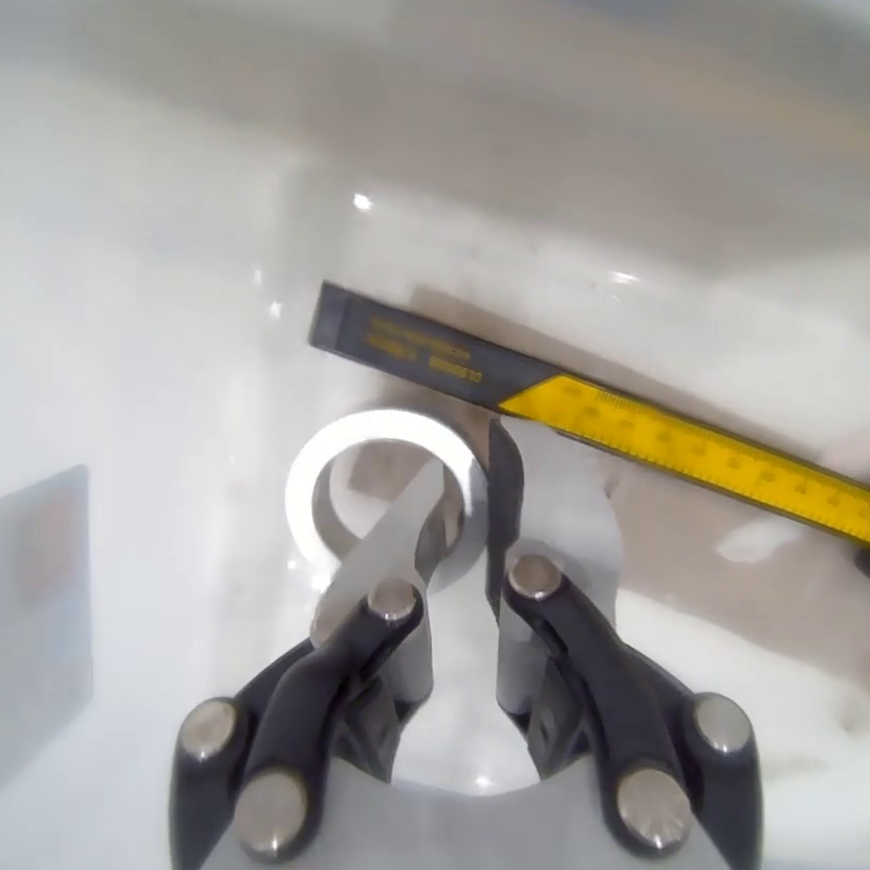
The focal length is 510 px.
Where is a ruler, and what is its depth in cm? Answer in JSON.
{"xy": [360, 328], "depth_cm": 12.4}
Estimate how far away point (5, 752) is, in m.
0.187
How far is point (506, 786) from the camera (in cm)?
17.7
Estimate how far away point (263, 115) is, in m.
0.118
